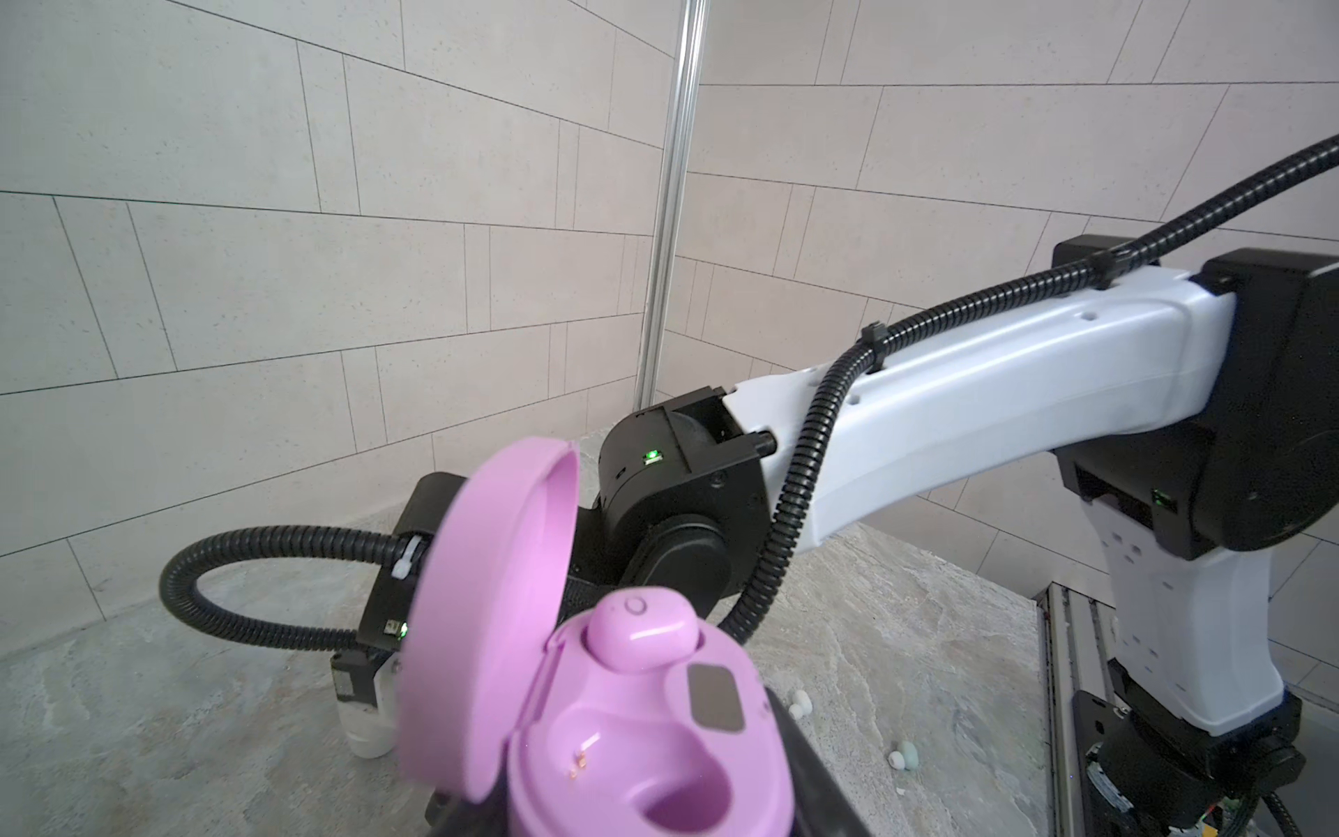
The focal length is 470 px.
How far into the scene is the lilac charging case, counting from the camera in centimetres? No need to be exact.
Around 7 centimeters.
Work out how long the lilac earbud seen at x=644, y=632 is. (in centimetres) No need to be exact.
Roughly 2 centimeters at its longest.
